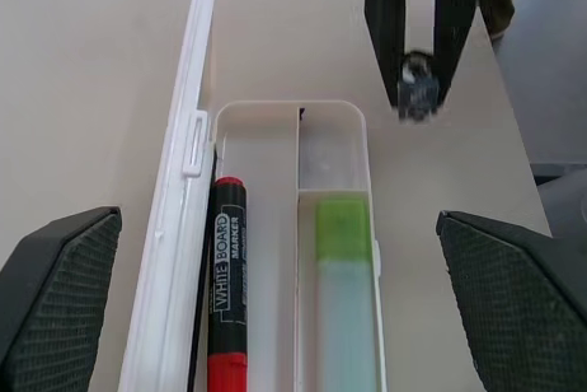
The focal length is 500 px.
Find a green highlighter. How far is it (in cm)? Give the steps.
Location: (346, 317)
Edge pixels: (318, 322), (374, 319)
Size in pixels = √((374 - 318)² + (322 - 319)²) = 56 px
True size ≈ 2.6 cm
Depth = focal length · true size / size in pixels = 500 · 2.6 / 56 = 23.2 cm
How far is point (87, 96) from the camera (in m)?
0.319
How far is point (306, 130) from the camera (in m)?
0.288
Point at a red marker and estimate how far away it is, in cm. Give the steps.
Location: (226, 325)
Edge pixels: (209, 308), (246, 308)
Size in pixels = 246 - 209 = 37 px
True size ≈ 1.7 cm
Depth = focal length · true size / size in pixels = 500 · 1.7 / 37 = 23.0 cm
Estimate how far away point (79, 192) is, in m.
0.283
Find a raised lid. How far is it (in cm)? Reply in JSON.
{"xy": [174, 267], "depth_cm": 14.9}
